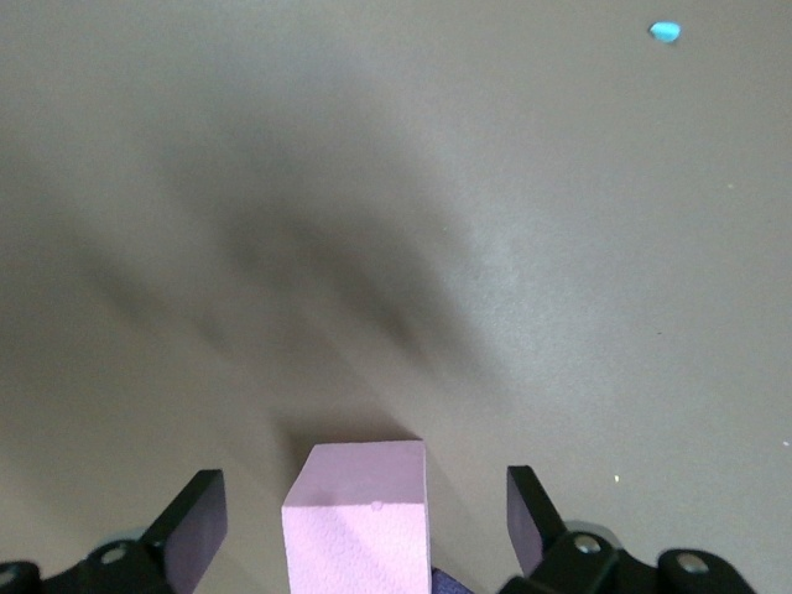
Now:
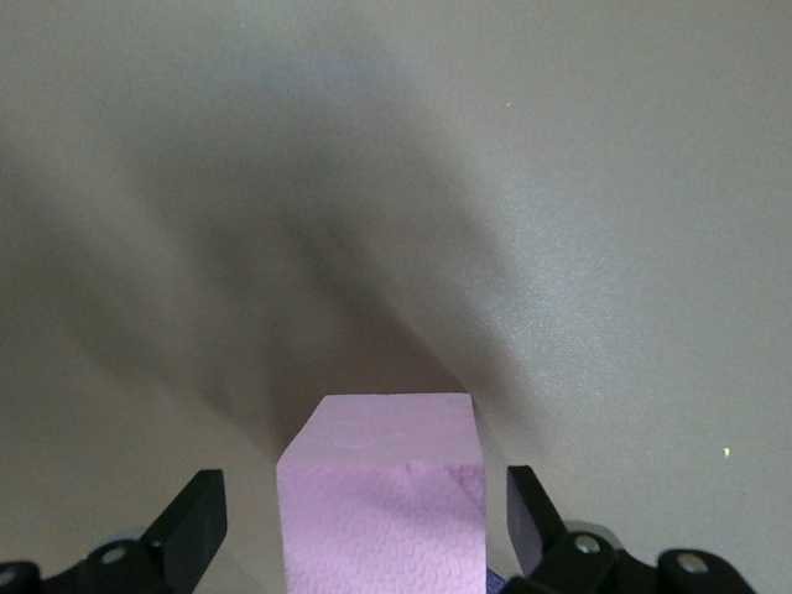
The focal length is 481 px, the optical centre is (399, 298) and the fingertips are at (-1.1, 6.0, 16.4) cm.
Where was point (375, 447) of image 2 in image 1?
[351, 490]
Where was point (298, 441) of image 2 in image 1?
[297, 485]
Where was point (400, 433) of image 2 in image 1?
[369, 478]
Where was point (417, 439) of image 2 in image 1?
[381, 484]
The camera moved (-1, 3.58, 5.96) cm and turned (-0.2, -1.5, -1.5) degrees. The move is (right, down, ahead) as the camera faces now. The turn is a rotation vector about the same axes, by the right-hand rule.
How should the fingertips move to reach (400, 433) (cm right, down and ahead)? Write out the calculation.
In image 1: (369, 478)
Lens distortion: small
Without the rotation = (369, 478) rotated by (0.2, 1.5, 1.5) degrees = (377, 475)
Parallax in y = 475 - 433 = 42 px
Pixels from centre = 475 - 298 = 177 px
Depth = (focal length · move down - pixels from centre · move ahead) / parallax = (481 · 3.58 - 177 · 5.96) / 42 = (1721.98 - 1054.92) / 42 = 667.06 / 42 = 15.9 cm
Right of the camera = (x - centre x) · depth / focal length = (400 - 399) · 15.9 / 481 = 0.0 cm
Down from the camera = (y - centre y) · depth / focal length = (433 - 298) · 15.9 / 481 = 4.5 cm
Offset = (right, down, depth) - fingertips = (0.0, 4.5, 15.9) - (-1.1, 6.0, 16.4) = (1.1, -1.5, -0.5) cm
Would the fingertips close on that exact spot? maybe
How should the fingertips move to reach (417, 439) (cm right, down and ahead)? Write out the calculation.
In image 1: (381, 484)
Lens distortion: small
Without the rotation = (381, 484) rotated by (0.2, 1.5, 1.5) degrees = (389, 482)
Parallax in y = 482 - 439 = 43 px
Pixels from centre = 482 - 298 = 184 px
Depth = (focal length · move down - pixels from centre · move ahead) / parallax = (481 · 3.58 - 184 · 5.96) / 43 = (1721.98 - 1096.64) / 43 = 625.34 / 43 = 14.5 cm
Right of the camera = (x - centre x) · depth / focal length = (417 - 399) · 14.5 / 481 = 0.5 cm
Down from the camera = (y - centre y) · depth / focal length = (439 - 298) · 14.5 / 481 = 4.3 cm
Offset = (right, down, depth) - fingertips = (0.5, 4.3, 14.5) - (-1.1, 6.0, 16.4) = (1.6, -1.7, -1.9) cm
Would the fingertips close on that exact spot? no
